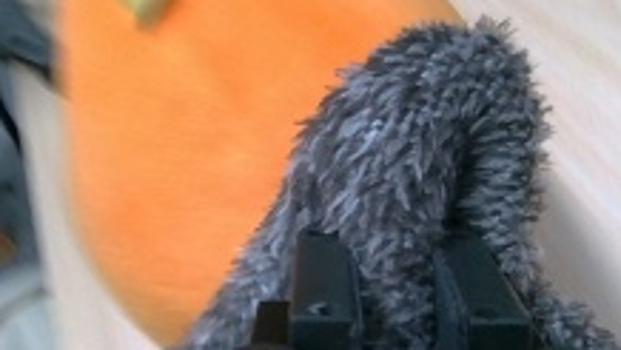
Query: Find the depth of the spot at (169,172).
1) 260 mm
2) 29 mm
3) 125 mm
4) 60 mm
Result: 3
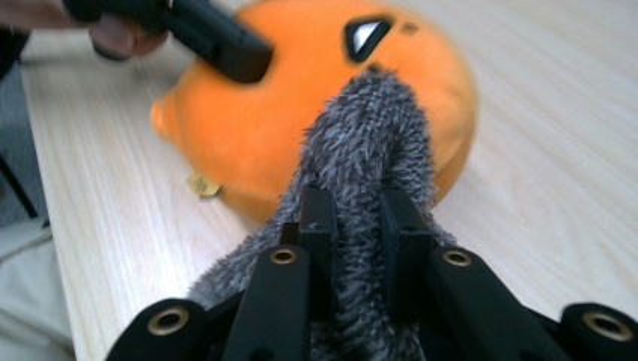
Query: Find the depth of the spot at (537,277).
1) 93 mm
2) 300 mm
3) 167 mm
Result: 3
